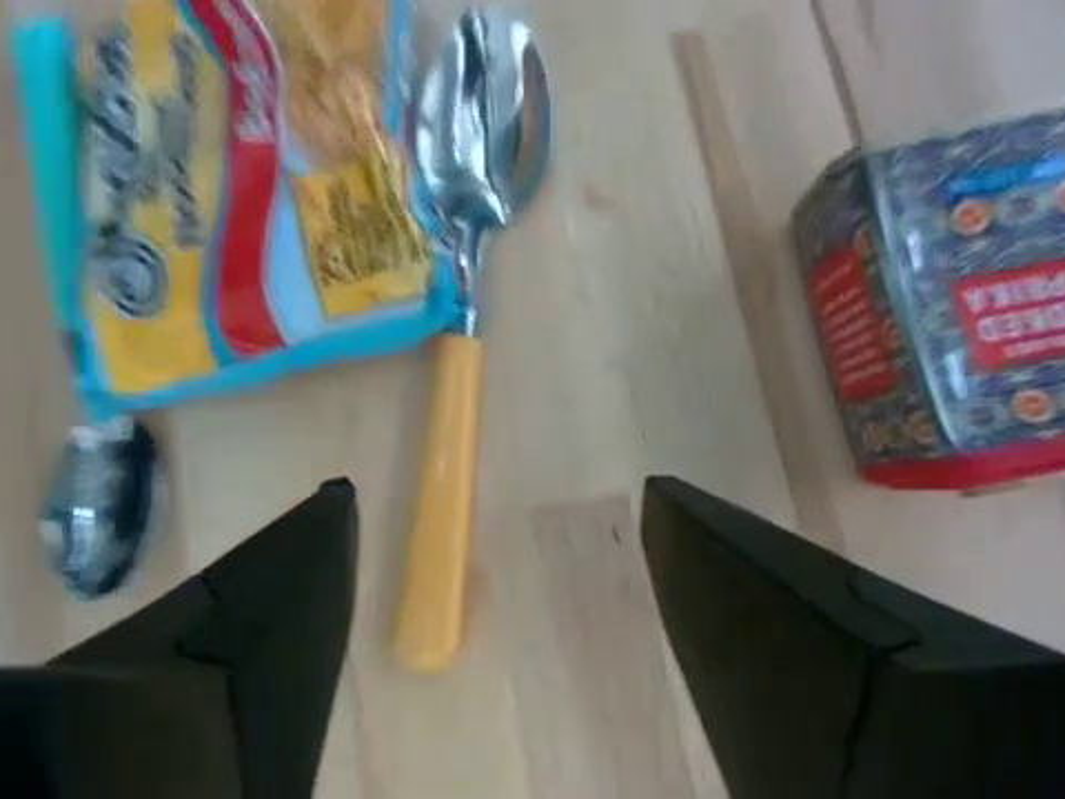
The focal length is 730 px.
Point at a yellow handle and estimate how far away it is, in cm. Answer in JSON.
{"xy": [435, 578], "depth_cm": 20.6}
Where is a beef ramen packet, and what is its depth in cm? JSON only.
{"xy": [247, 265], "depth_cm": 19.1}
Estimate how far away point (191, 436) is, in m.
0.23
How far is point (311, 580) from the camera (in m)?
0.08
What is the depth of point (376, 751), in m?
0.21
